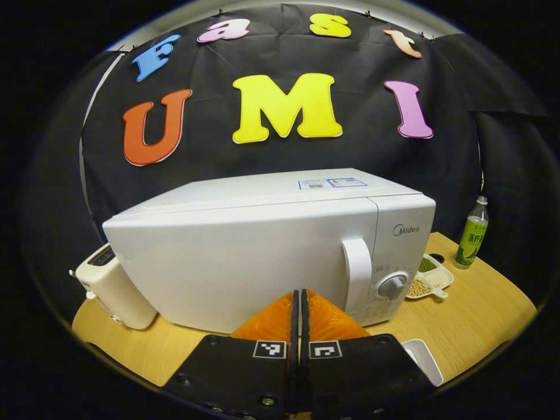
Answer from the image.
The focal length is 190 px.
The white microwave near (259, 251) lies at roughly 6.1 inches from the camera.
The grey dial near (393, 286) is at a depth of 6.2 inches.
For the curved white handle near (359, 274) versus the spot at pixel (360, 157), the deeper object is the spot at pixel (360, 157).
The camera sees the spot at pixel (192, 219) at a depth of 5.9 inches.
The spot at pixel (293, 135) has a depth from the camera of 20.0 inches.
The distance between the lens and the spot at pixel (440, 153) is 19.1 inches.
